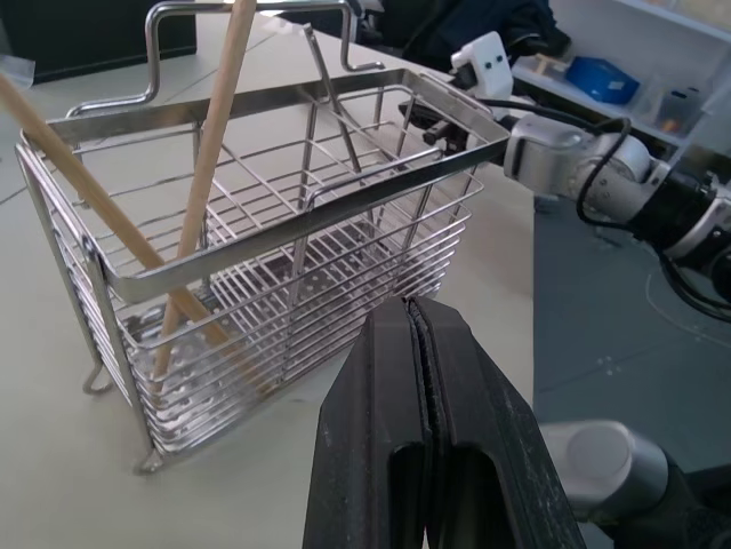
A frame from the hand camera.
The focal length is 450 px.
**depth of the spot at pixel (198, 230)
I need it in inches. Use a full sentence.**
In this image, the depth of the spot at pixel (198, 230) is roughly 7.4 in.

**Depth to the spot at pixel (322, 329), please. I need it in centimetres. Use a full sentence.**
The depth of the spot at pixel (322, 329) is 25.4 cm.

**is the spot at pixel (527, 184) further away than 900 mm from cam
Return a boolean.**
False

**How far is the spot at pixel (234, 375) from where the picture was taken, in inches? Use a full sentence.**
The distance from the camera to the spot at pixel (234, 375) is 9.3 in.

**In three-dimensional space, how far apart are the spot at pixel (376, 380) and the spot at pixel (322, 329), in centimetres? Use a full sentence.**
The 3D distance between the spot at pixel (376, 380) and the spot at pixel (322, 329) comes to 18.8 cm.

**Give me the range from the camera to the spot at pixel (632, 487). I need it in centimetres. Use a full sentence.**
The spot at pixel (632, 487) is at a depth of 37.8 cm.

